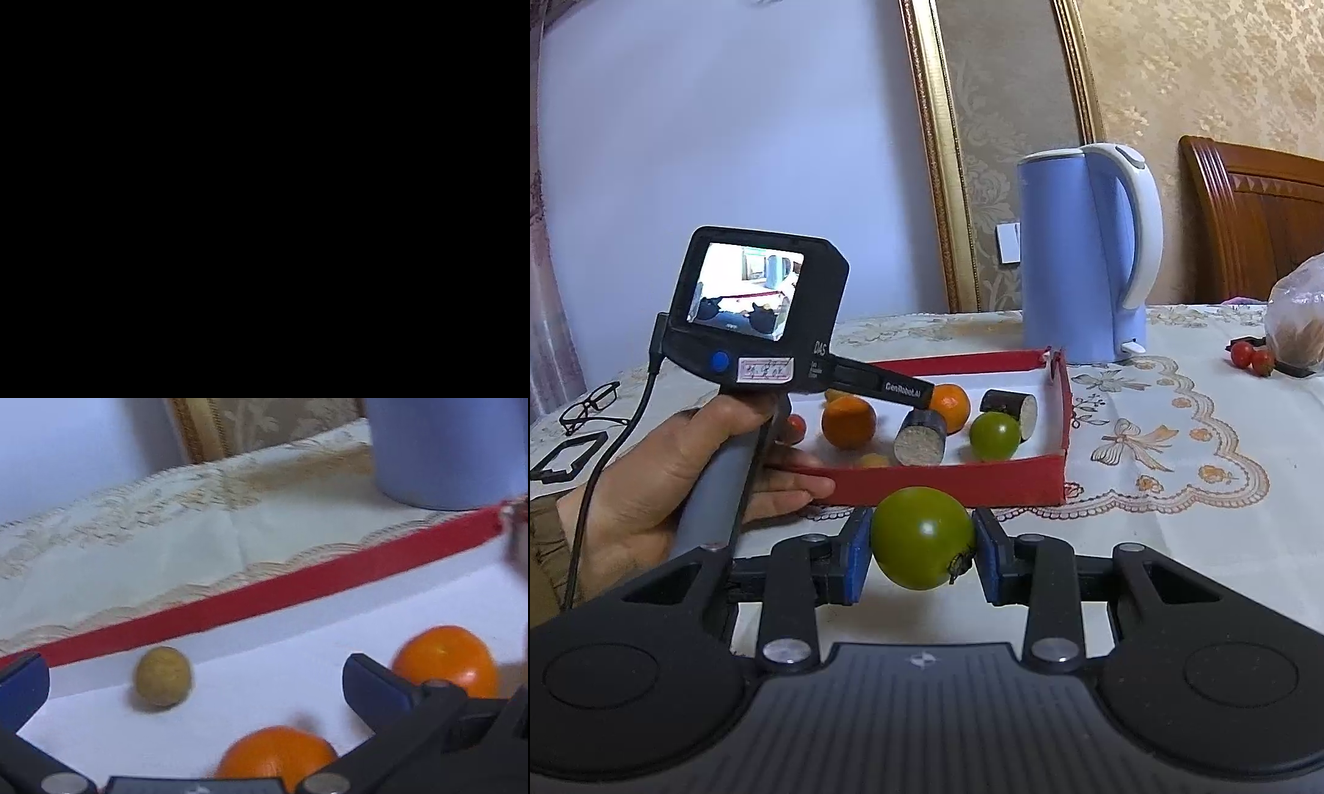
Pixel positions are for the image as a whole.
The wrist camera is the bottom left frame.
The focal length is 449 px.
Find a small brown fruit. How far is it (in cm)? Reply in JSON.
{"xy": [162, 678], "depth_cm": 19.8}
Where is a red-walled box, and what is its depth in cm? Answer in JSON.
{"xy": [270, 588], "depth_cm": 21.9}
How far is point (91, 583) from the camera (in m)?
0.361
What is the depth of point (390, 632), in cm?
20.1
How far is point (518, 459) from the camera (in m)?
0.256
